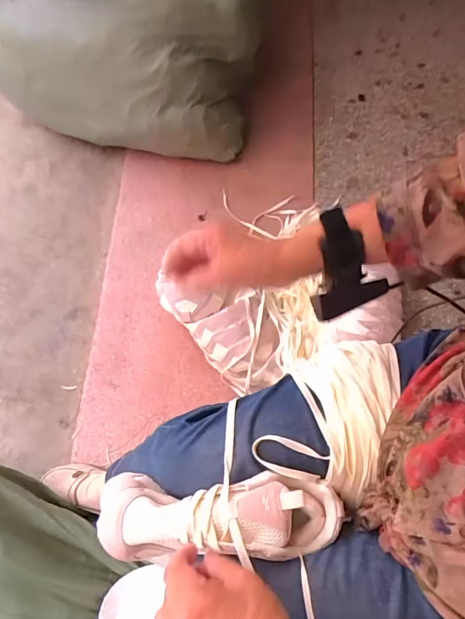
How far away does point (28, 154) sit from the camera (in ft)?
4.32

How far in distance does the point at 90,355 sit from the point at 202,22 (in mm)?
768

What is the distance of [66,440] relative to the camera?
90.4 centimetres

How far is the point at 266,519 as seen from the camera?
0.37 meters

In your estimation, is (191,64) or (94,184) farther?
(94,184)

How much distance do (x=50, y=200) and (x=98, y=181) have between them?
14.0 cm

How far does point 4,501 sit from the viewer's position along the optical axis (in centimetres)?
68.0

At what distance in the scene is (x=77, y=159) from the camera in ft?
4.23

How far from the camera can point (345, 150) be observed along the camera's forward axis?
3.906ft

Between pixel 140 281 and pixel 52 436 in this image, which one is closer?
pixel 52 436

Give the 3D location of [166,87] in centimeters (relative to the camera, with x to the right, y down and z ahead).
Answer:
(-14.1, -48.7, 102.5)

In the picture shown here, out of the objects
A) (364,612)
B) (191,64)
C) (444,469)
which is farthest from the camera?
(191,64)

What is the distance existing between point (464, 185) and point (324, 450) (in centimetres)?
27.2

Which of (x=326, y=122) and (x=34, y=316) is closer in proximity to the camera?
(x=34, y=316)

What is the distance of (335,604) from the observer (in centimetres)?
34.0

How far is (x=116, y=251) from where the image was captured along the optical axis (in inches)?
43.60

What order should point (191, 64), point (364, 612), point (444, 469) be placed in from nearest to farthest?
point (444, 469) < point (364, 612) < point (191, 64)

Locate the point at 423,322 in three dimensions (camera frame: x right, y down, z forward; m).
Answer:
(0.447, 0.035, 0.942)

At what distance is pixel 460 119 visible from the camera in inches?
48.69

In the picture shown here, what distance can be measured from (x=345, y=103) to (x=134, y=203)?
2.225 ft

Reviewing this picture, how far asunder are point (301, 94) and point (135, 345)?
2.830 ft

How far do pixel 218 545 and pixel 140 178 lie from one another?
101.6cm

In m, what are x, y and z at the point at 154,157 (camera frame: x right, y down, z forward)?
(-0.202, -0.399, 1.210)
